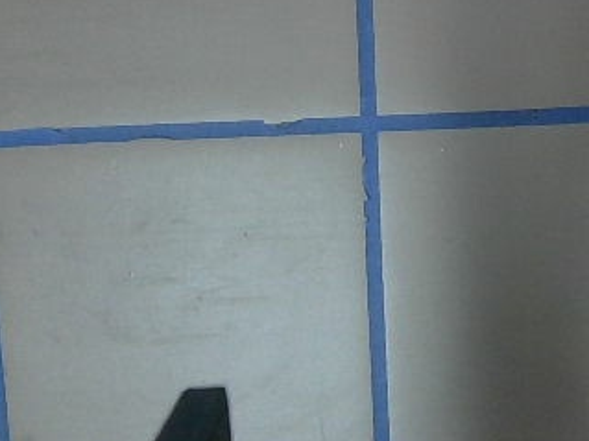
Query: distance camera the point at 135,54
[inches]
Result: 20.7
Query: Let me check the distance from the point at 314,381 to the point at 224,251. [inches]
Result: 3.8
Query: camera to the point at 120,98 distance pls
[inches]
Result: 20.9
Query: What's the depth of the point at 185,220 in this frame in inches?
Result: 20.9
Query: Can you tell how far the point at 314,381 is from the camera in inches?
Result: 20.7
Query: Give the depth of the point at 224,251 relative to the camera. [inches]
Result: 20.8
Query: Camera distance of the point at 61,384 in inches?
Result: 21.7
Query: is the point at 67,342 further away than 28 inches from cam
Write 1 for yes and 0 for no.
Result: 0
